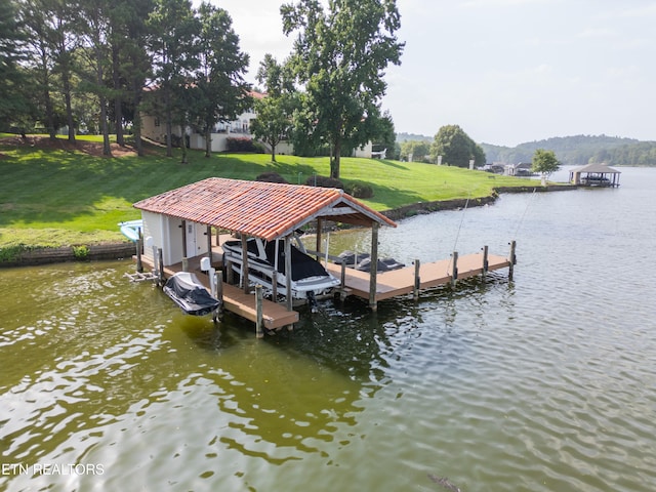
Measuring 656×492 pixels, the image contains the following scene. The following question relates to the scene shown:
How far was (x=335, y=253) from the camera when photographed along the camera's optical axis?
27.2 meters

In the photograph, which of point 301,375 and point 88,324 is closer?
point 301,375

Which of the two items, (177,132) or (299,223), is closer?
(299,223)

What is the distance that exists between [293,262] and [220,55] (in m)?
40.5

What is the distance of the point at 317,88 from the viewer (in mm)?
42344

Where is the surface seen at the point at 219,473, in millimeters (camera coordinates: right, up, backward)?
(-2159, -4534, -8781)

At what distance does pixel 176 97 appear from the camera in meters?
48.1

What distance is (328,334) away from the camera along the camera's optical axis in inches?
608

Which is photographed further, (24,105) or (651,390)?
(24,105)

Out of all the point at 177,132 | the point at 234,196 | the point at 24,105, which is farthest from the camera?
the point at 177,132

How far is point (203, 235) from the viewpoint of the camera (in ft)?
74.3

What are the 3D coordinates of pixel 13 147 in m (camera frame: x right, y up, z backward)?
(-33.47, 10.54, -46.84)

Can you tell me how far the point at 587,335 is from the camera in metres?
15.7

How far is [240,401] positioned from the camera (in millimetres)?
11242

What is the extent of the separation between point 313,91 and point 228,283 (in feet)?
96.2

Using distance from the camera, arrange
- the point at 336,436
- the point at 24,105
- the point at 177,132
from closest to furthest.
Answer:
the point at 336,436 < the point at 24,105 < the point at 177,132

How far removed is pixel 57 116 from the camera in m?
54.8

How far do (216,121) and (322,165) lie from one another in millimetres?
14766

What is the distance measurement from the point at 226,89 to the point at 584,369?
4702 cm

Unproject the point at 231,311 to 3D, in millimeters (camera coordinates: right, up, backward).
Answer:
(-3696, -2484, -16781)

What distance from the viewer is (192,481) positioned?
336 inches

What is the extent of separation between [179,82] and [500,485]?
48.5m

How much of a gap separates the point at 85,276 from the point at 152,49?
34.9 meters
